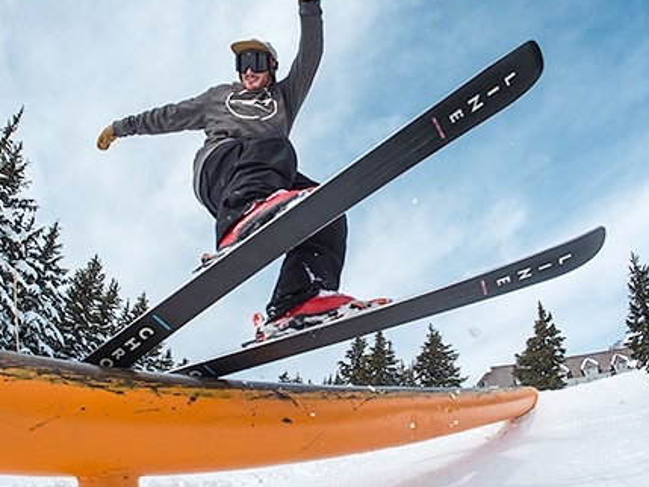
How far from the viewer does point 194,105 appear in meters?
3.14

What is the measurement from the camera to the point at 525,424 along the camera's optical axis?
12.3 feet

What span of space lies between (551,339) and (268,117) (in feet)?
115

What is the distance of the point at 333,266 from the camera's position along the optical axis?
2543 millimetres

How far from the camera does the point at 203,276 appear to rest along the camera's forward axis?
1.91 metres

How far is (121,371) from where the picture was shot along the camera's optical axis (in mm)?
1678

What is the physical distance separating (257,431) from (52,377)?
2.29 ft

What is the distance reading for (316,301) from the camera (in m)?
2.30

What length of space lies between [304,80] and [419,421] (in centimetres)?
190

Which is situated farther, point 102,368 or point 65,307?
point 65,307

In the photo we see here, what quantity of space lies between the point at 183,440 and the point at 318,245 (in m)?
1.19

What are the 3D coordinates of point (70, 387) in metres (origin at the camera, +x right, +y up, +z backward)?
(-0.68, -0.39, -1.40)

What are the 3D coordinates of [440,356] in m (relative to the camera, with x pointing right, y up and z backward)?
(7.33, -7.17, -34.95)

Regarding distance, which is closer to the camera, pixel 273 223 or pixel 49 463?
pixel 49 463

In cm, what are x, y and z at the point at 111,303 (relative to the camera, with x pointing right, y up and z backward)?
(-995, -277, -2440)

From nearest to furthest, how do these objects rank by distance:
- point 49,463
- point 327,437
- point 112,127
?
1. point 49,463
2. point 327,437
3. point 112,127

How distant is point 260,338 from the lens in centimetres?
232

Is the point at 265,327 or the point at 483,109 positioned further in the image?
the point at 265,327

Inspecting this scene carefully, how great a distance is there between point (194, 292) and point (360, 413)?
0.90 metres

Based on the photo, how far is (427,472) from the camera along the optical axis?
2836 millimetres

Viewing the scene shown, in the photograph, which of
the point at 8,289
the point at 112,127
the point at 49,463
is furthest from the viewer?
the point at 8,289

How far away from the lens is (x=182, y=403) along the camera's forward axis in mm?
1610

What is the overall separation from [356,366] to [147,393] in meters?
34.5
